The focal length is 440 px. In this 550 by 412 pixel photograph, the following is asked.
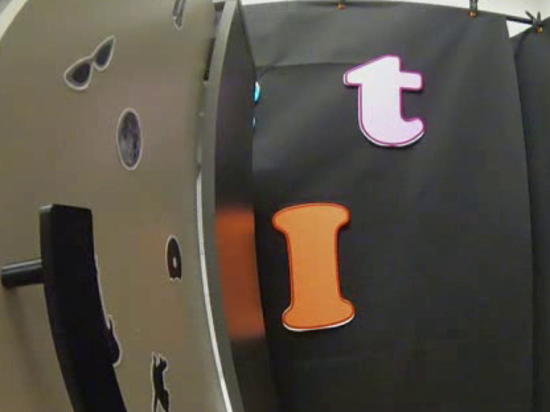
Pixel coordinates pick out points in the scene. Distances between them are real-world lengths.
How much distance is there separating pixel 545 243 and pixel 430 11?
897 mm

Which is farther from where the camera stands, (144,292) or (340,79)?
(340,79)

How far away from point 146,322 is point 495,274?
3.163 ft

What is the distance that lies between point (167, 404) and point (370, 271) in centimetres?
77.9

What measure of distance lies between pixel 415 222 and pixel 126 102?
2.856ft

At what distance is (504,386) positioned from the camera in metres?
0.92

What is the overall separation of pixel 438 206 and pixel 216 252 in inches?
28.55

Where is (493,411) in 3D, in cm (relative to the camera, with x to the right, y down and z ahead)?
(57.7, 63.3, 91.0)

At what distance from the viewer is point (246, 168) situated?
2.541 ft

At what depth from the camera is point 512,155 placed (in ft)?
3.44

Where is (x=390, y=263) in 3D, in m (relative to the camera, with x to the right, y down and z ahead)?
(0.283, 0.159, 1.002)

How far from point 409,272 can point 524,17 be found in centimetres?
108.0

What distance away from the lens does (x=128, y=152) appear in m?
0.30

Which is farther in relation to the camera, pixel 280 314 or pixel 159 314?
pixel 280 314

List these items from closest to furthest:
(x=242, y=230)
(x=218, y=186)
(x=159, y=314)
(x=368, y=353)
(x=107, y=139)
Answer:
1. (x=107, y=139)
2. (x=159, y=314)
3. (x=218, y=186)
4. (x=242, y=230)
5. (x=368, y=353)

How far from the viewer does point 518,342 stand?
37.13 inches

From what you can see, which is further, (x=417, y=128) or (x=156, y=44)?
(x=417, y=128)

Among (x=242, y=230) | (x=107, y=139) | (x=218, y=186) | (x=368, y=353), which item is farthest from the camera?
(x=368, y=353)

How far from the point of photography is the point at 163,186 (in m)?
0.38

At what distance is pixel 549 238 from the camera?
95.3 cm

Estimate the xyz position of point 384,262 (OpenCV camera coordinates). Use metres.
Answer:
(0.267, 0.155, 1.004)

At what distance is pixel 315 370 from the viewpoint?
37.77 inches

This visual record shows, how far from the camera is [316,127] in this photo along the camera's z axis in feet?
3.51
